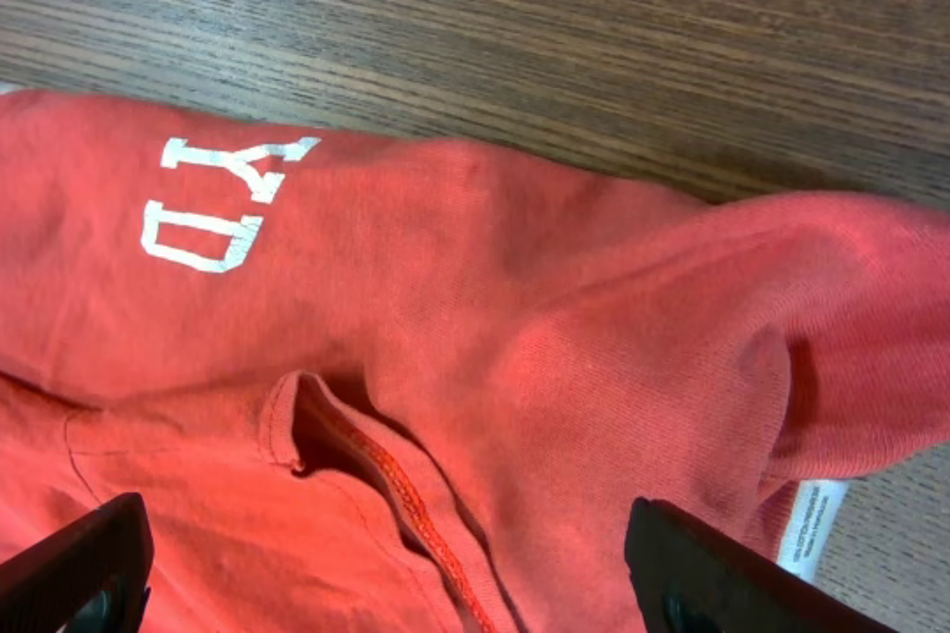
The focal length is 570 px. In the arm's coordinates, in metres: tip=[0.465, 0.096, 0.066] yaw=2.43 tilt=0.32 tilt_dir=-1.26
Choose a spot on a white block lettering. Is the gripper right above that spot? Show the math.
White block lettering: pixel (206, 155)
Spot straight below the gripper: (456, 407)
Gap right in the picture ≈ -0.076 m
Gap up in the picture ≈ 0.060 m
Picture right, in the arm's axes = (cos(yaw), sin(yaw)) = (cos(2.43), sin(2.43)) = (-0.757, 0.653)
Picture up, in the arm's axes = (-sin(yaw), cos(yaw)) = (-0.653, -0.757)
Move = gap right * picture right + gap up * picture up = -0.076 * (-0.757, 0.653) + 0.060 * (-0.653, -0.757) = (0.018, -0.095) m
New position = tip + move = (0.465, 0.096) + (0.018, -0.095) = (0.483, 0.001) m
Distance to move = sqrt(0.018^2 + (-0.095)^2) = 0.097 m
Lined up (within 0.02 m)? 0.097 >= 0.02, so no
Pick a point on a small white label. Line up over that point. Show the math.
Small white label: pixel (810, 530)
Spot straight below the gripper: (456, 407)
Gap right in the picture ≈ 0.088 m
Gap up in the picture ≈ -0.032 m
Picture right, in the arm's axes = (cos(yaw), sin(yaw)) = (cos(2.43), sin(2.43)) = (-0.757, 0.653)
Picture up, in the arm's axes = (-sin(yaw), cos(yaw)) = (-0.653, -0.757)
Move = gap right * picture right + gap up * picture up = 0.088 * (-0.757, 0.653) + (-0.032) * (-0.653, -0.757) = (-0.046, 0.082) m
New position = tip + move = (0.465, 0.096) + (-0.046, 0.082) = (0.419, 0.178) m
Distance to move = sqrt((-0.046)^2 + 0.082^2) = 0.094 m
Lined up before the move (within 0.02 m)? 0.094 >= 0.02, so no
